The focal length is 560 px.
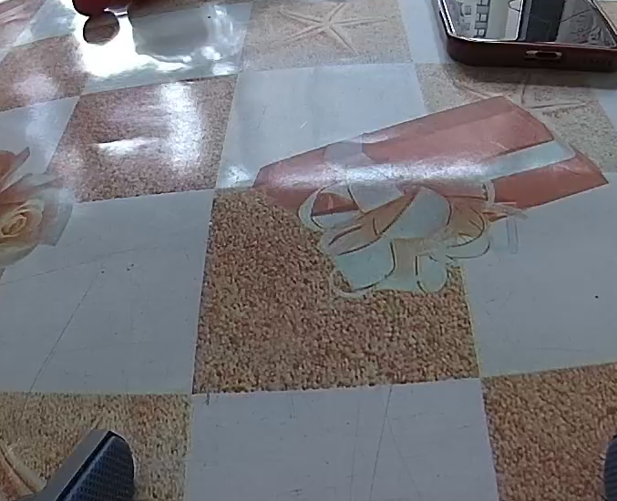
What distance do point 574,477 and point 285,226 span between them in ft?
0.316

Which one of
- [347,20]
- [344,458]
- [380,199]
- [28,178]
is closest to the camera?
[344,458]

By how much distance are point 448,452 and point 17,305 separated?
0.121 m

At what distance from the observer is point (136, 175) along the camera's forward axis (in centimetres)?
17.2

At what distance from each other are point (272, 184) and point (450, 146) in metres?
0.055

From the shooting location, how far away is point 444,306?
0.132 metres

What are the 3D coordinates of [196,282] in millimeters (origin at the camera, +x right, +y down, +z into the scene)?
(-29, 8, 143)

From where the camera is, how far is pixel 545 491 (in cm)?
10.0

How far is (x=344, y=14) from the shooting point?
0.226 metres

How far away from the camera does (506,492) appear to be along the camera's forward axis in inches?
4.00

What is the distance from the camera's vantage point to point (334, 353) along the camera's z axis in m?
0.127

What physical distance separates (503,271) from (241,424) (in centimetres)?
7.4

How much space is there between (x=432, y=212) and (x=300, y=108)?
63mm

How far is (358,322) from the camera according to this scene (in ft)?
0.430

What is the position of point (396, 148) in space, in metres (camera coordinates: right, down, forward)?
(0.027, -0.031, 0.168)

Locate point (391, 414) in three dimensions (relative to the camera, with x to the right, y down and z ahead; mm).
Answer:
(17, 35, 116)

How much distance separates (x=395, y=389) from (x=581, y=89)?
0.449 feet

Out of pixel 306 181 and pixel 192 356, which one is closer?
pixel 192 356

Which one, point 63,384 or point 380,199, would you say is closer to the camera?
point 63,384

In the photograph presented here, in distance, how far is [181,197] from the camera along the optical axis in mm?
163

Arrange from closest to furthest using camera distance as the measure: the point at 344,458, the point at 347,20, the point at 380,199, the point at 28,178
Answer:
the point at 344,458 → the point at 380,199 → the point at 28,178 → the point at 347,20

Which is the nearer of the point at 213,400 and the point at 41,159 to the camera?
the point at 213,400

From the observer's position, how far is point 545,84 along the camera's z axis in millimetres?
186
